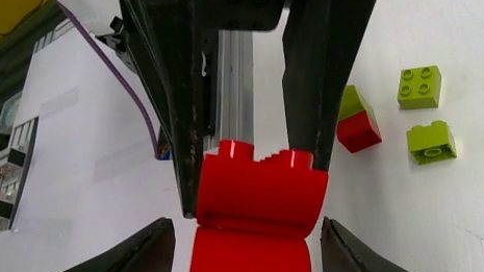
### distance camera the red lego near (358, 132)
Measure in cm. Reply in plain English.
The red lego near (358, 132) sits 36.4 cm from the camera.

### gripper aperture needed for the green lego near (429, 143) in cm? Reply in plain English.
The green lego near (429, 143) has a width of 3.4 cm.

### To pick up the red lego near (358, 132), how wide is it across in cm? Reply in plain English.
From the image, the width of the red lego near (358, 132) is estimated at 3.6 cm.

